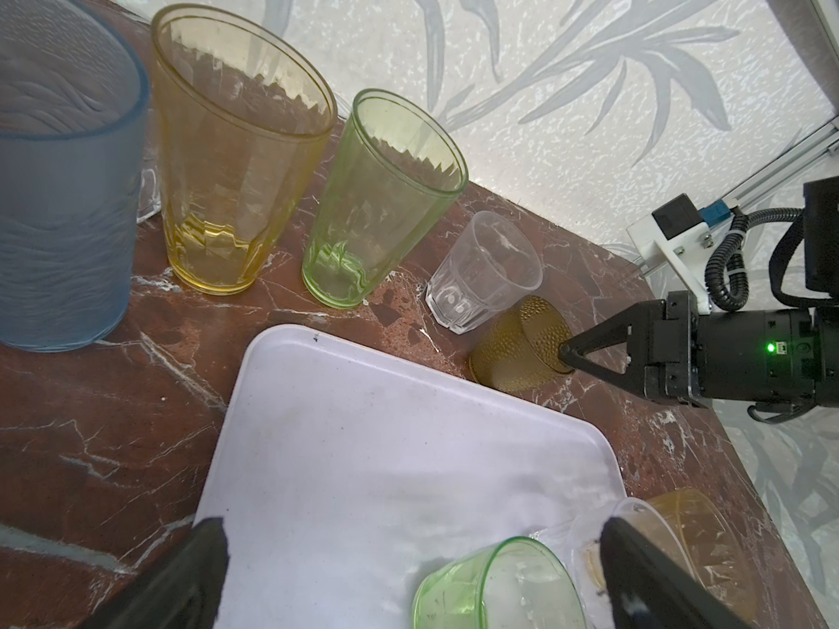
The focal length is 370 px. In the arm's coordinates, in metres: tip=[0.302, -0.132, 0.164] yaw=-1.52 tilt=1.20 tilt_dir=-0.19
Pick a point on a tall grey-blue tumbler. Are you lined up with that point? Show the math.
Tall grey-blue tumbler: pixel (19, 88)
Going straight down, the gripper lands at: (266, 591)
Offset right in the image ≈ -0.163 m
Offset up in the image ≈ 0.153 m
Image right, in the arm's axes = (cos(yaw), sin(yaw)) = (cos(-1.52), sin(-1.52)) = (0.051, -0.999)
Image up, in the arm's axes = (-sin(yaw), cos(yaw)) = (0.999, 0.051)
Move = offset right × image right + offset up × image up = -0.163 × (0.051, -0.999) + 0.153 × (0.999, 0.051) = (0.145, 0.171) m
New position = tip + move = (0.302, -0.132) + (0.145, 0.171) = (0.447, 0.039) m
Length of the move = √(0.145² + 0.171²) = 0.224 m
Lined up (within 0.02 m)? 0.224 ≥ 0.02, so no
